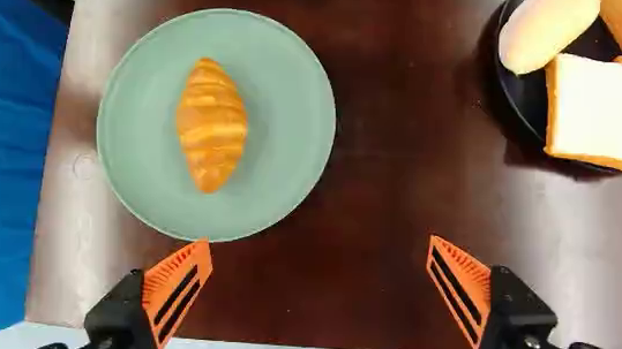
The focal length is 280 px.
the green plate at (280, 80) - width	25.8 centimeters
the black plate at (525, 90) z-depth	29.5 centimeters
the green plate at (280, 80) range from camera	30.6 centimeters
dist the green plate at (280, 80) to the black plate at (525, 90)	26.6 centimeters
